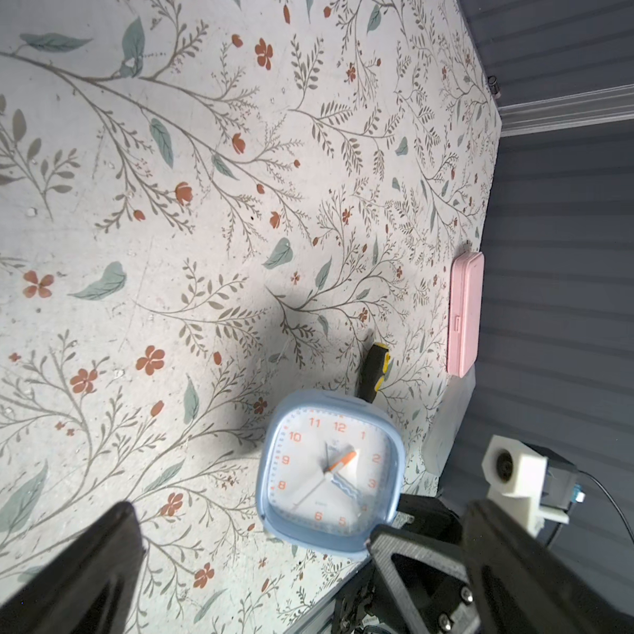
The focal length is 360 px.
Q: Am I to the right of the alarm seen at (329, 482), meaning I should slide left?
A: No.
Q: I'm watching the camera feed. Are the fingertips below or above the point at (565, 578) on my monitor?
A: In the photo, the fingertips are above the point at (565, 578).
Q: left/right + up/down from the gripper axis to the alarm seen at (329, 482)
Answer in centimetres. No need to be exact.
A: The gripper should go 2 centimetres right and 10 centimetres down.
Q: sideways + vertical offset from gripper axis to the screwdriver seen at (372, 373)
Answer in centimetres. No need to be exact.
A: You'd move 8 centimetres right and 14 centimetres down.
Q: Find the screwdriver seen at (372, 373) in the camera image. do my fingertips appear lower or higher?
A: The fingertips are lower in the camera image.
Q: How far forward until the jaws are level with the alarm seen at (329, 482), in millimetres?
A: That'd be 95 millimetres.
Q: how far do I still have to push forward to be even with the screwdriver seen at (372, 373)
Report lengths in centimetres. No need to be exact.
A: Close to 26 centimetres.
